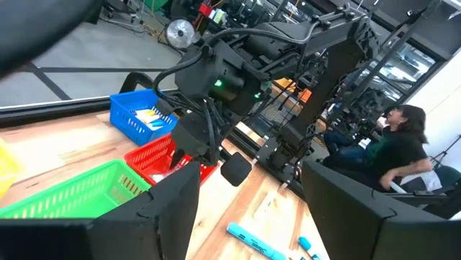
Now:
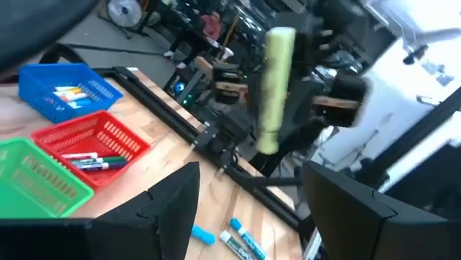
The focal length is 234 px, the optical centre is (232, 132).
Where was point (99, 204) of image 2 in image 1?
hidden
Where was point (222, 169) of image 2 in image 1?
[286, 184]
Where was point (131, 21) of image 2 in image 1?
[186, 42]
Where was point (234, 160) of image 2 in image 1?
[297, 174]
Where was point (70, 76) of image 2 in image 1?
[146, 100]
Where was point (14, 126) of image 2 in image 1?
[108, 147]
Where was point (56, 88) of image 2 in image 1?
[136, 112]
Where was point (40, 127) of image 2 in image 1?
[128, 148]
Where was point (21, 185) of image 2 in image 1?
[117, 200]
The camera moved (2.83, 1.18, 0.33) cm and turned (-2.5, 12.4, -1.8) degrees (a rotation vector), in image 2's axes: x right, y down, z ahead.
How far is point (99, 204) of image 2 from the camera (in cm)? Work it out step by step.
Match in image 1: hidden, so can't triangulate
Depth ≈ 34.5 cm
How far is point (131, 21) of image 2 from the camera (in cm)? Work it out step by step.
Match in image 1: (186, 42)
Lens distortion: small
Corrected for the turn = (186, 42) rotated by (2.5, -12.4, 1.8) degrees = (132, 21)
Disparity in x = 132 − 131 = 1 px, too small to triangulate
Depth ≈ 367.2 cm
